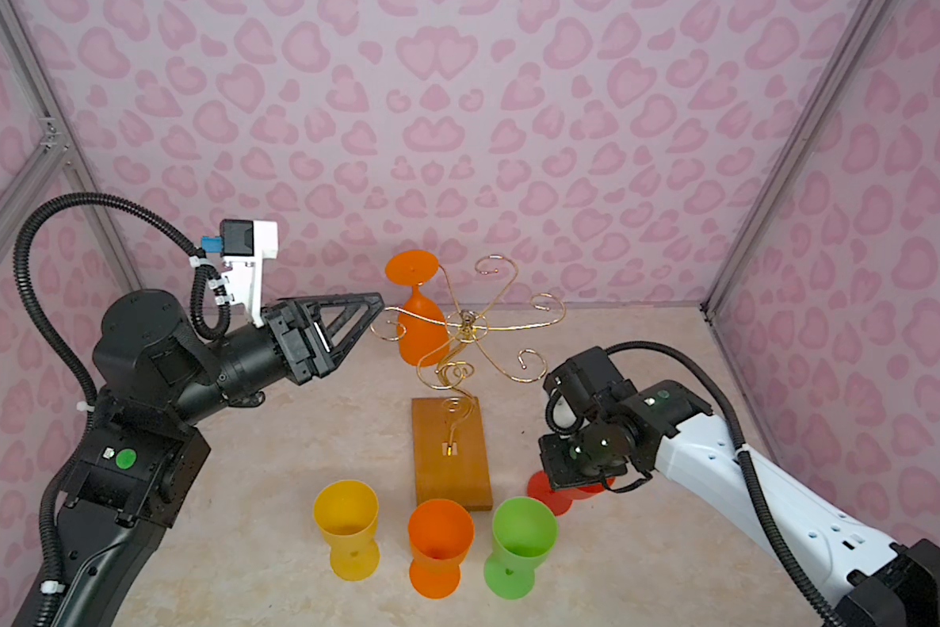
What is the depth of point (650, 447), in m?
0.565
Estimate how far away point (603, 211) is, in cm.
109.3
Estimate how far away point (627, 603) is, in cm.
85.8
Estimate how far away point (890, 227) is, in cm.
83.2
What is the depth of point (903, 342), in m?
0.819
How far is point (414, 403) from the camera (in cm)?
105.6
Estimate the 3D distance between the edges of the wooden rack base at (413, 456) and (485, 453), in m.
0.122
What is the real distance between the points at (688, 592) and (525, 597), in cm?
23.9
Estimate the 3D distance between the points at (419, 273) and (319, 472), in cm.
39.1
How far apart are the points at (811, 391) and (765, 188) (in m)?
0.364
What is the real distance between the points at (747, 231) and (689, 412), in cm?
72.1
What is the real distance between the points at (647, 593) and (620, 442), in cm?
42.1
